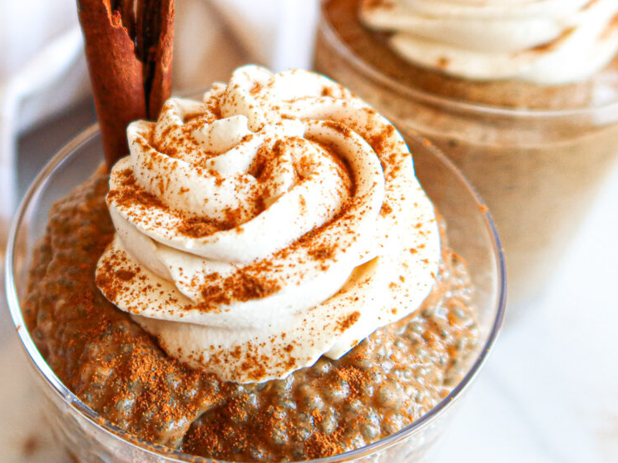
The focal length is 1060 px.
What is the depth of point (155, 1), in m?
0.177
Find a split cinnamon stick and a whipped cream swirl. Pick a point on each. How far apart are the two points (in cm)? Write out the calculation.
Split cinnamon stick: at (115, 15), depth ~ 17.1 cm
Whipped cream swirl: at (267, 224), depth ~ 15.9 cm
Gap in the image plane ~ 4.1 cm
Depth gap = 17.1 - 15.9 = 1.2 cm
Total distance = sqrt(gap in the image plane**2 + depth gap**2) = sqrt(4.1**2 + 1.2**2) = 4.3 cm
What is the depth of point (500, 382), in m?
0.248
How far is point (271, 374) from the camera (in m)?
0.157
